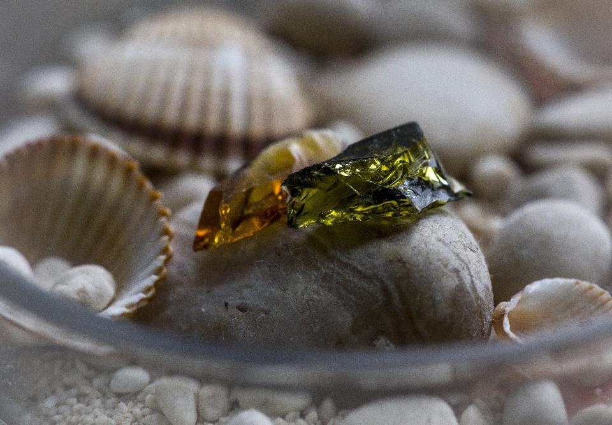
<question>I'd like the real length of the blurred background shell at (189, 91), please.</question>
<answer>~4.0cm</answer>
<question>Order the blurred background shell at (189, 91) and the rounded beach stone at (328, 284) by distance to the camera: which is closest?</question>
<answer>The rounded beach stone</answer>
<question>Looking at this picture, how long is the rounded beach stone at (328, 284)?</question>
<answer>~3.9cm</answer>
